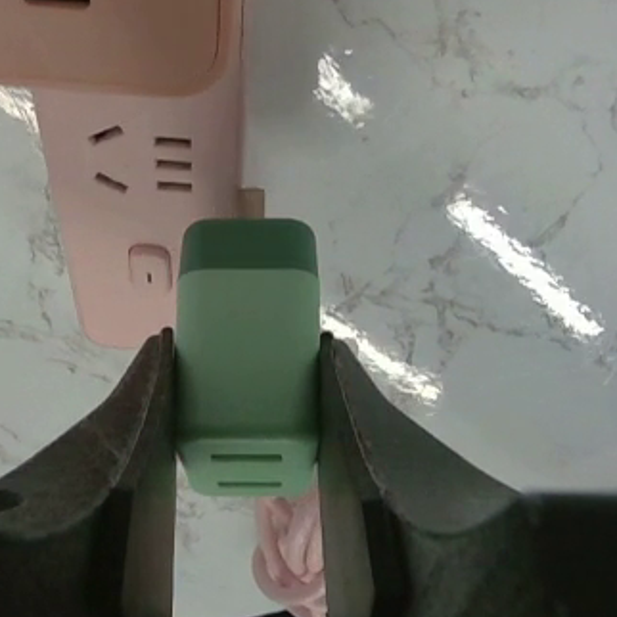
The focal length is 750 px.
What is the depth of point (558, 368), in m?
0.26
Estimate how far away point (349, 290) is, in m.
0.23
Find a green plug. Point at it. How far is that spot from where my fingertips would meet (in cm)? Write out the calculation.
Where the fingertips would meet: at (251, 350), depth ≈ 14.9 cm
Green plug: at (250, 276), depth ≈ 13.8 cm
Forward = object depth − fingertip depth = 13.8 − 14.9 = -1.1 cm
Right of the fingertips ≈ 0.0 cm
Down from the fingertips ≈ -1.5 cm
Total distance = √(forward² + right² + down²) = √((-1.1)² + 0.0² + (-1.5)²) = 1.9 cm
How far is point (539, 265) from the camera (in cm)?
22.1
